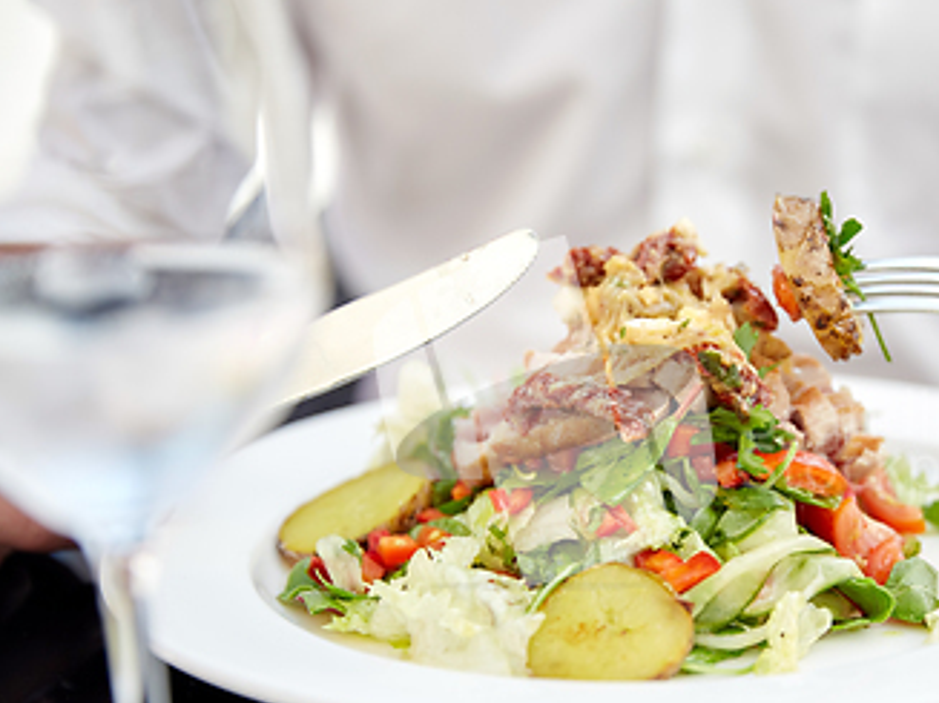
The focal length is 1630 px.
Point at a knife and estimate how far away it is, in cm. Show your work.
Pixel: (406, 317)
Opposite edges: (282, 391), (538, 242)
Size in pixels = √((538 − 282)² + (391 − 242)²) = 296 px
True size ≈ 8.0 cm
Distance from the camera = focal length × true size ÷ size in pixels = 1630 × 8.0 ÷ 296 = 44.1 cm
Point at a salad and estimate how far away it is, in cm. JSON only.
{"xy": [641, 500], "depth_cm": 42.2}
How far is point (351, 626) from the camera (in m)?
0.406
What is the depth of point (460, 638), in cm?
38.3
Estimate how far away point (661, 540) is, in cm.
41.8
